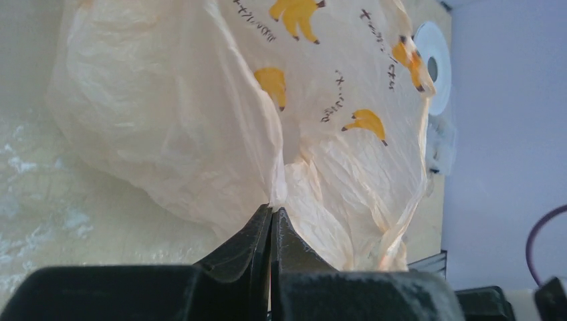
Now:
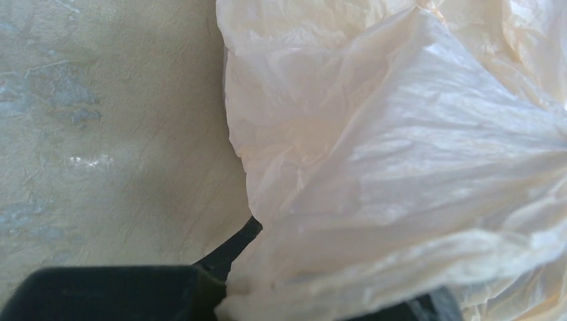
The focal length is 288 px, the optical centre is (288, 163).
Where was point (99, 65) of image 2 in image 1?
[89, 199]
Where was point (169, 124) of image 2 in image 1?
[138, 219]
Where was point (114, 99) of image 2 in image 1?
[100, 215]
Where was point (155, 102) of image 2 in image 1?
[126, 209]
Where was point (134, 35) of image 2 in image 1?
[105, 176]
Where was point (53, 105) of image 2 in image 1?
[66, 229]
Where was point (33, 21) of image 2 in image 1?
[50, 188]
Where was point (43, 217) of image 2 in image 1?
hidden
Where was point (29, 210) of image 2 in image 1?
hidden
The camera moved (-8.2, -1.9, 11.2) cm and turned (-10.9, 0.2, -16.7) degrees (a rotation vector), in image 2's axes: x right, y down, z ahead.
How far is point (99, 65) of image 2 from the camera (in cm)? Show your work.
Match in image 1: (89, 199)
Lens distortion: small
Without the rotation = (89, 199) rotated by (10.9, -0.2, 16.7) degrees = (91, 85)
Parallax in y = 85 - 65 = 20 px
Pixels from centre = 85 - 163 = -78 px
Depth = (focal length · move down - pixels from centre · move ahead) / parallax = (288 · (-1.9) - (-78) · 11.2) / 20 = (-547.2 - (-873.6)) / 20 = 326.4 / 20 = 16.3 cm
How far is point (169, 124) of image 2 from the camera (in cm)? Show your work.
Match in image 1: (138, 219)
Lens distortion: small
Without the rotation = (138, 219) rotated by (10.9, -0.2, 16.7) degrees = (136, 119)
Parallax in x = 136 - 169 = -33 px
Pixels from centre = 136 - 288 = -152 px
Depth = (focal length · move right - pixels from centre · move ahead) / parallax = (288 · (-8.2) - (-152) · 11.2) / (-33) = (-2361.6 - (-1702.4)) / (-33) = -659.2 / (-33) = 20.0 cm
